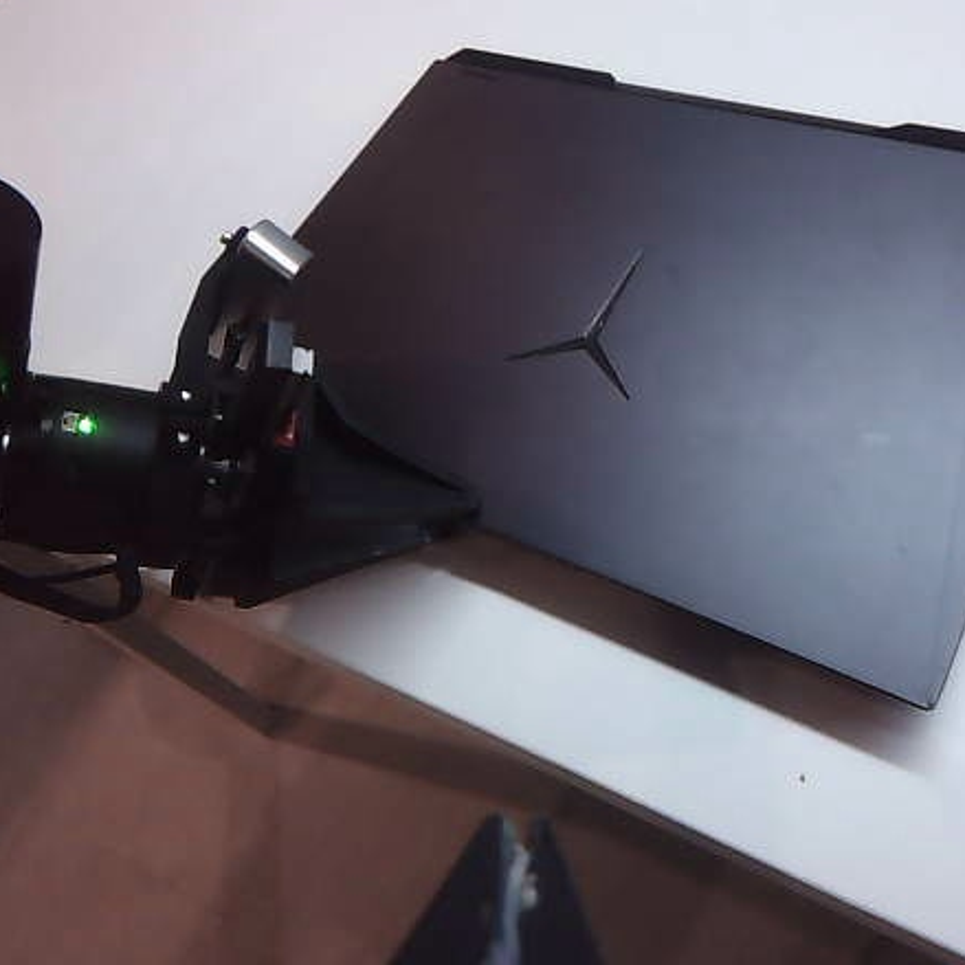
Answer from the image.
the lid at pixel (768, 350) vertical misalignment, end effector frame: 10.2 cm down
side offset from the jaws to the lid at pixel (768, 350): 7.0 cm to the right
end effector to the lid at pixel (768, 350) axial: 30.5 cm
